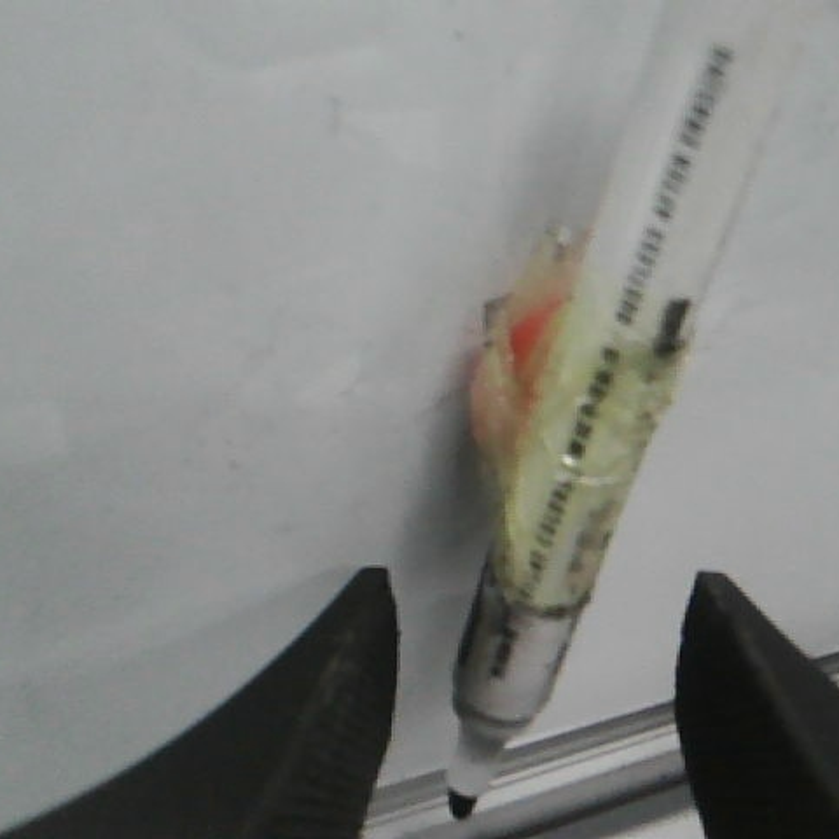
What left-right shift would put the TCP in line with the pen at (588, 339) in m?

right by 0.005 metres

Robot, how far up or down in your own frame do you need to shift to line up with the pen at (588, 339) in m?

up by 0.043 metres

